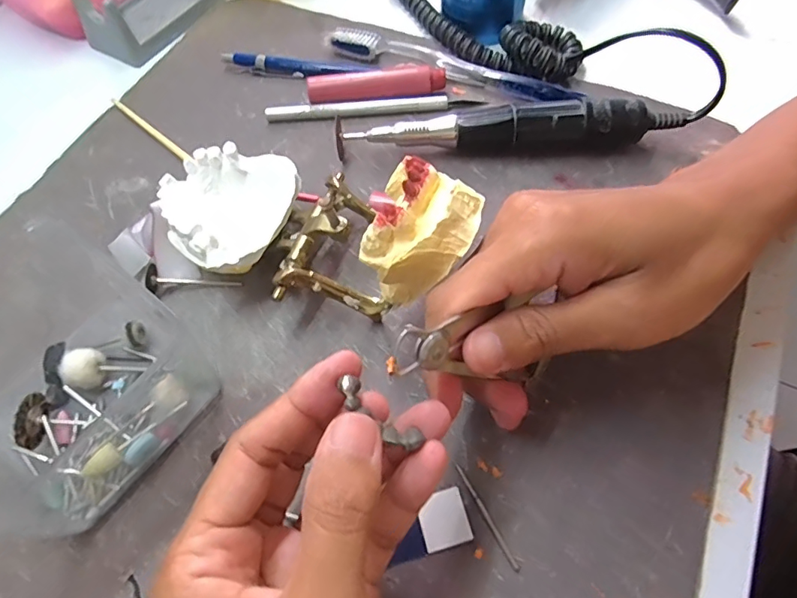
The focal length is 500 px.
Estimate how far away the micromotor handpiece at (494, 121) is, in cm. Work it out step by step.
Edge pixels: (341, 134), (690, 118)
Actual size ≈ 20.1 cm
Size in pixels = √((690 − 341)² + (134 − 118)²) = 349 px
Depth = focal length × actual size / size in pixels = 500 × 20.1 / 349 = 28.8 cm
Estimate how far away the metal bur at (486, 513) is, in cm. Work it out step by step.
Edge pixels: (456, 463), (518, 572)
Actual size ≈ 5.1 cm
Size in pixels = √((518 − 456)² + (572 − 463)²) = 125 px
Depth = focal length × actual size / size in pixels = 500 × 5.1 / 125 = 20.4 cm
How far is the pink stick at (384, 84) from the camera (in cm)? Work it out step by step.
Edge pixels: (306, 90), (446, 78)
Actual size ≈ 8.9 cm
Size in pixels = √((446 − 306)² + (90 − 78)²) = 141 px
Depth = focal length × actual size / size in pixels = 500 × 8.9 / 141 = 31.6 cm
